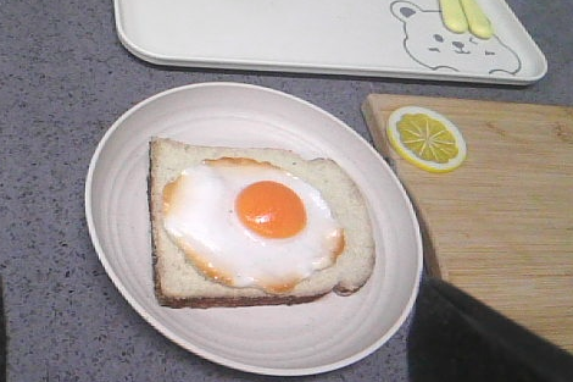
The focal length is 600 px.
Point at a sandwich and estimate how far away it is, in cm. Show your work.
Position in the image: (259, 222)
Edges: (150, 222), (370, 222)
Size in pixels = 370 - 150 = 220 px
Physical size ≈ 13.5 cm
Distance = focal length · physical size / size in pixels = 600 · 13.5 / 220 = 36.8 cm
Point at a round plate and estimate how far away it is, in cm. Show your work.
Position in the image: (120, 160)
Edges: (85, 187), (421, 271)
Size in pixels = √((421 - 85)² + (271 - 187)²) = 346 px
Physical size ≈ 19.8 cm
Distance = focal length · physical size / size in pixels = 600 · 19.8 / 346 = 34.3 cm
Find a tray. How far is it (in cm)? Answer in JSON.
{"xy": [304, 1], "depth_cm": 52.4}
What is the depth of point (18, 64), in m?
0.41
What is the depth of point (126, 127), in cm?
36.2
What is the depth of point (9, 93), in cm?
38.8
